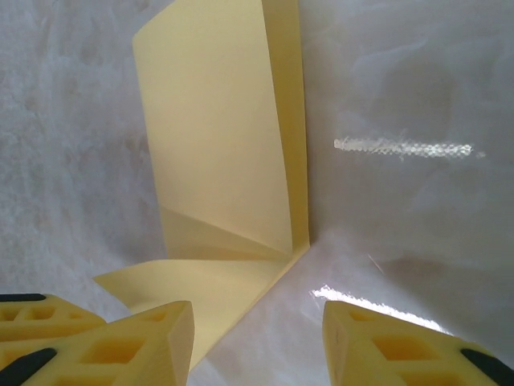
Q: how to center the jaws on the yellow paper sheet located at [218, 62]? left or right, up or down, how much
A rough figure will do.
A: 2 cm to the left, 7 cm up
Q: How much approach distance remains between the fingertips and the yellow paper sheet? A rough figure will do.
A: 7 cm
